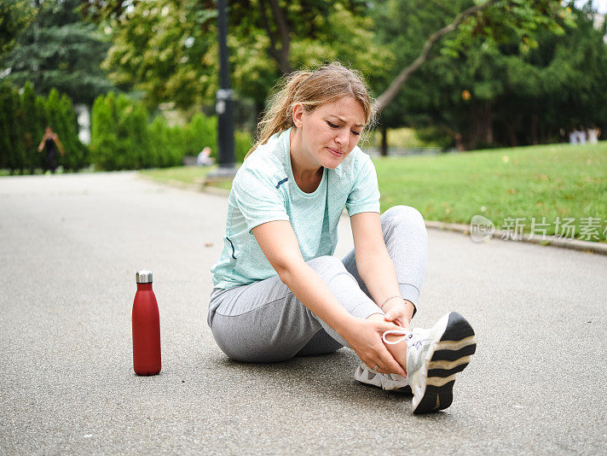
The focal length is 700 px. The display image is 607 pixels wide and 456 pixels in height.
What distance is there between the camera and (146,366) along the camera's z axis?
3.25 m

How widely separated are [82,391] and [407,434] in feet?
4.84

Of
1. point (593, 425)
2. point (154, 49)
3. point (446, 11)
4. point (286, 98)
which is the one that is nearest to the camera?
point (593, 425)

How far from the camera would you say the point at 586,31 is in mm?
34525

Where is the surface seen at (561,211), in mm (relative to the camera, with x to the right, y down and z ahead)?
(3138, -202, 8429)

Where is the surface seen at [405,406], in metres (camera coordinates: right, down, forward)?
(0.40, 0.71, 2.75)

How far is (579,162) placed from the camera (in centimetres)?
1351

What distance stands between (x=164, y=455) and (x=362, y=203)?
1.39 metres

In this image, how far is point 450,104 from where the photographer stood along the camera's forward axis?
1451 inches

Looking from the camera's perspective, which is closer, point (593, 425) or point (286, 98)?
point (593, 425)

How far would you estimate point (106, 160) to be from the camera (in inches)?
1115

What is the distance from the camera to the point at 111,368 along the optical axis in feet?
11.2

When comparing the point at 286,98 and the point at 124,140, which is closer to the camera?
the point at 286,98

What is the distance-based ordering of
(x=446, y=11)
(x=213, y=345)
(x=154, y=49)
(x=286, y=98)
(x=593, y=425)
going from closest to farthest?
1. (x=593, y=425)
2. (x=286, y=98)
3. (x=213, y=345)
4. (x=154, y=49)
5. (x=446, y=11)

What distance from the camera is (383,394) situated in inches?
115

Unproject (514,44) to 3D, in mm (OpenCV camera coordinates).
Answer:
(10716, -9288, 35222)

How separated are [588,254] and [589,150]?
33.4 feet

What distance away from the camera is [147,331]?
3158mm

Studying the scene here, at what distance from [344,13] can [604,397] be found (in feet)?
86.2

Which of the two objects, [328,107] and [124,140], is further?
[124,140]

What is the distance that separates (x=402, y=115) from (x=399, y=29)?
14.7ft

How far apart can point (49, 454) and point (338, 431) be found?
100 cm

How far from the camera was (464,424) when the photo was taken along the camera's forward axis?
8.47 ft
